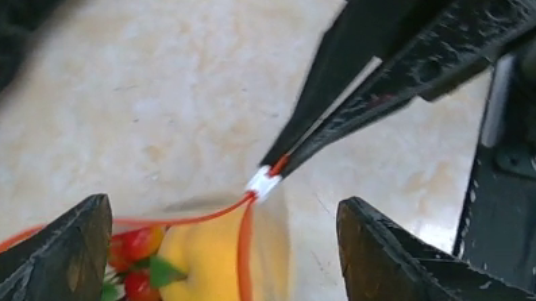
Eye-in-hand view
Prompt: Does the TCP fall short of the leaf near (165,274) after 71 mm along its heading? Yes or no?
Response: no

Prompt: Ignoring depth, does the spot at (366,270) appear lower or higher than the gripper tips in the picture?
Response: lower

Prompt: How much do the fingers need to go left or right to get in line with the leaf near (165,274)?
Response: left: 34 mm

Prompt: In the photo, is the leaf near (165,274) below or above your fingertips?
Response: below

